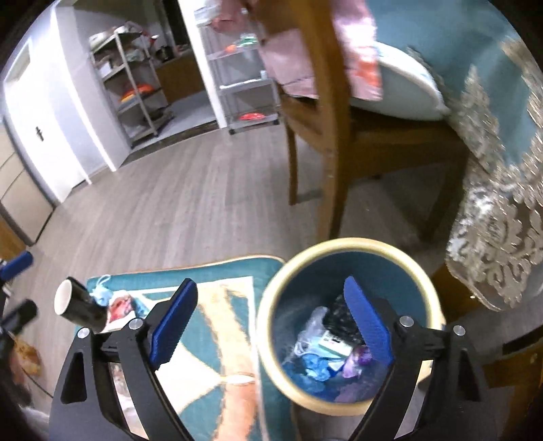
Comparing how far the point at (161, 106) and the point at (239, 127) are from the camera, the nearer is the point at (239, 127).
In the depth comparison of the point at (232, 272) and the point at (140, 201), the closer one is the point at (232, 272).
The camera sees the point at (358, 160) at a depth of 27.6 cm.
From where the picture was taken, the point at (351, 318) is about 36.9 cm away.
From the lens, the point at (113, 279) is about 37.6 cm away.
